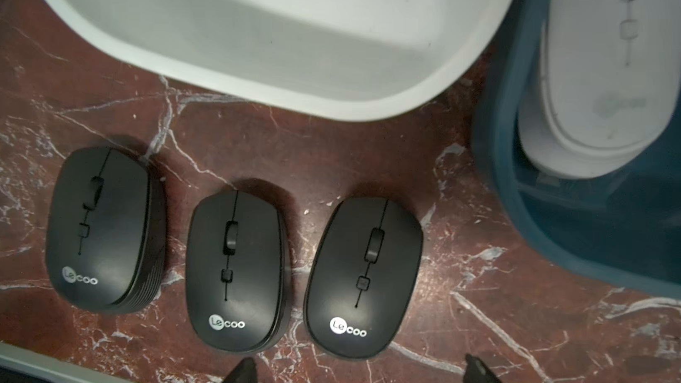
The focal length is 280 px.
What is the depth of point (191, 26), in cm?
14.1
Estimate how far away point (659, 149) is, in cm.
15.0
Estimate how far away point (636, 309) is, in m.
0.174
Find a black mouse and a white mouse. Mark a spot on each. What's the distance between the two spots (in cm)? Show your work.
Black mouse: at (364, 273), depth ≈ 15.2 cm
White mouse: at (611, 60), depth ≈ 11.5 cm
Difference in the image plane ≈ 13.5 cm
Depth difference = 15.2 − 11.5 = 3.7 cm
Distance = √(difference in the image plane² + depth difference²) = √(13.5² + 3.7²) = 14.0 cm
